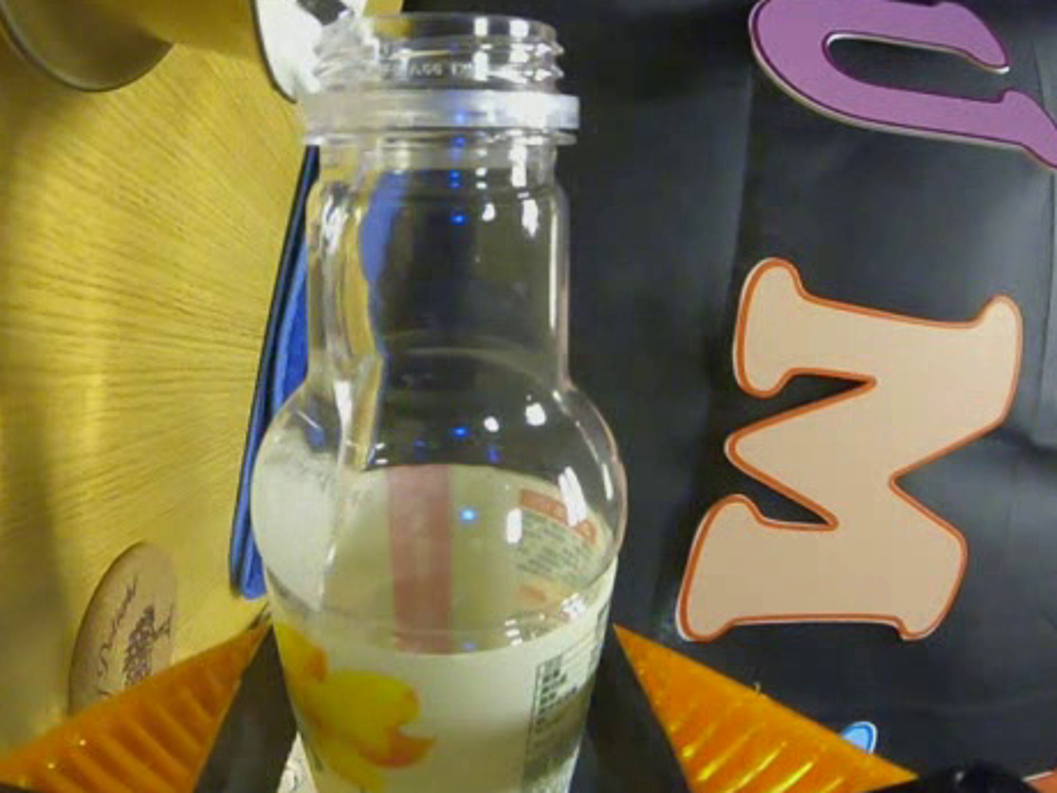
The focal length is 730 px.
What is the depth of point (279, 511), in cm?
10.1
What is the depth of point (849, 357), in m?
0.565
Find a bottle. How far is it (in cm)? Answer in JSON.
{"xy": [435, 486], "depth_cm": 9.4}
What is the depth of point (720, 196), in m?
0.589
